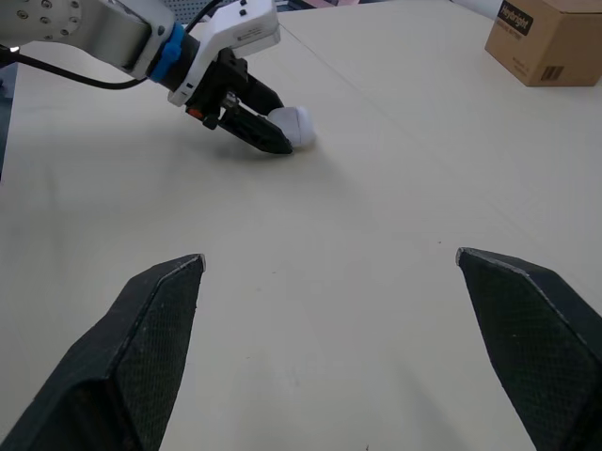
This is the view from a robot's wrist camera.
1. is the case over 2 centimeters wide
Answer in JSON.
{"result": true}
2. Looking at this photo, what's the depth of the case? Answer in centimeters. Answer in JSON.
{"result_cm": 36.3}
